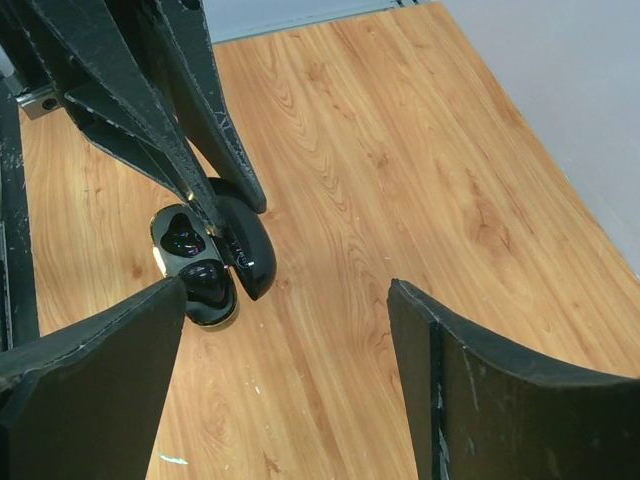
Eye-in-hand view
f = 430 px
Which sits further from the lens, point (357, 139) or point (332, 398)?
point (357, 139)
Find the distance between point (627, 334) and the camera. In mm, please.
524
Of point (373, 392) and point (229, 136), which is a longer way from the camera?
point (373, 392)
